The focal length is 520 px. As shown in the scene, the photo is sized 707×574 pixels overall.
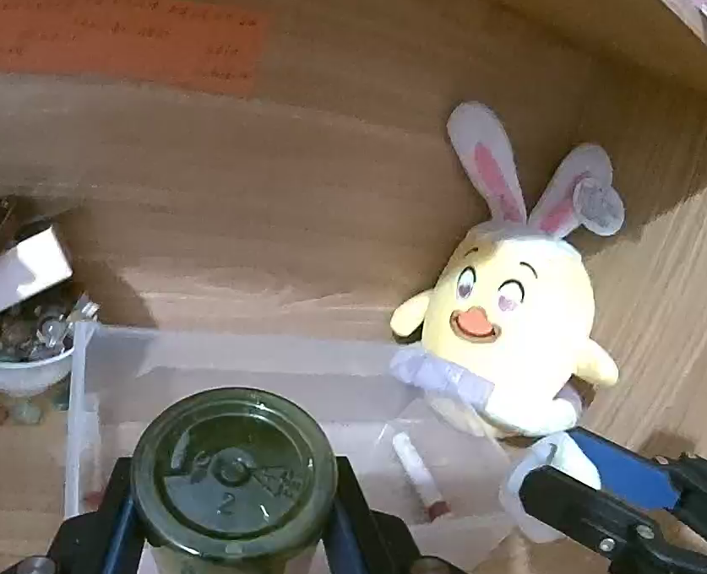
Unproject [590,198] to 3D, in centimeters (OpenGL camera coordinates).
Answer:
(21.6, 8.1, -42.9)

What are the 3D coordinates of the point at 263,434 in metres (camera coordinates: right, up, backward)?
(-0.019, -0.031, -0.105)

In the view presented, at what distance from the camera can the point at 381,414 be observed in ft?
1.387

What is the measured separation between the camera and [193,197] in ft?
1.235

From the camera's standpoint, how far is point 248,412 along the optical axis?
4.22 inches

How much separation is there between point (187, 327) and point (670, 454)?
17.00 inches

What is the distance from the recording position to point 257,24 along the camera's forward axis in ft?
1.085

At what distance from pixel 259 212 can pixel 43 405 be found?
8.73 inches

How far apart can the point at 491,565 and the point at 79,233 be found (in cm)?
38.8

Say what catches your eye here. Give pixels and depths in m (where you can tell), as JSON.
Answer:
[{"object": "syringe-like tube", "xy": [421, 476], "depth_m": 0.363}, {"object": "dark green glass bottle", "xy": [236, 497]}, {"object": "clear plastic bin", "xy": [202, 354]}]

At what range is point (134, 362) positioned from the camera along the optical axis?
0.306m

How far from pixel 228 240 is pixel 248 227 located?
0.019m

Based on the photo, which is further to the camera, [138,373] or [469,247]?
[469,247]

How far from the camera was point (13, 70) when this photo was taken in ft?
0.888

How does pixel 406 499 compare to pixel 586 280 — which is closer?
pixel 406 499

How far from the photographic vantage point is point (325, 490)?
0.334 ft

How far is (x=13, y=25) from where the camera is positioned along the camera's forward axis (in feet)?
0.840

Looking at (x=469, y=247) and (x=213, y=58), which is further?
(x=469, y=247)
